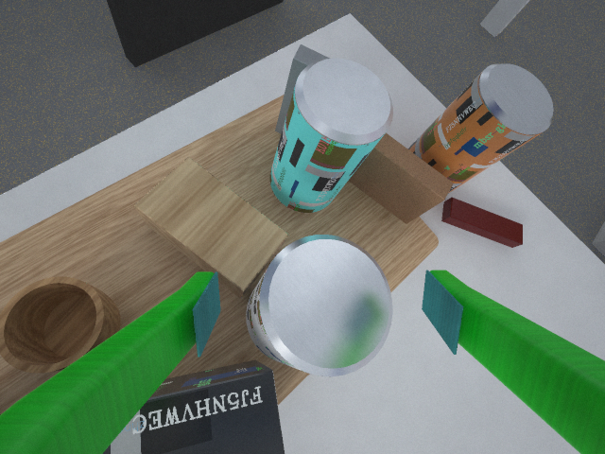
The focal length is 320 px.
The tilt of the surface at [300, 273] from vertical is 90°.
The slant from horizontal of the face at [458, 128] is 90°.
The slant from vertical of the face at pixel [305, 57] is 89°.
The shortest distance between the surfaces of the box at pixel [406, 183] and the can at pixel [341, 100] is 0.4 centimetres.
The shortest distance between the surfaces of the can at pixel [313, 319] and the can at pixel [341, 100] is 5.5 centimetres.
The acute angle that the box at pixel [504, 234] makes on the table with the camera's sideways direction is 16°.
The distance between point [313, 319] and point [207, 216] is 11.8 centimetres.
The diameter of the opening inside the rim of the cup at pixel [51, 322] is 4.6 centimetres.
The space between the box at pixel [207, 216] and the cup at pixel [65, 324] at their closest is 5.5 centimetres.
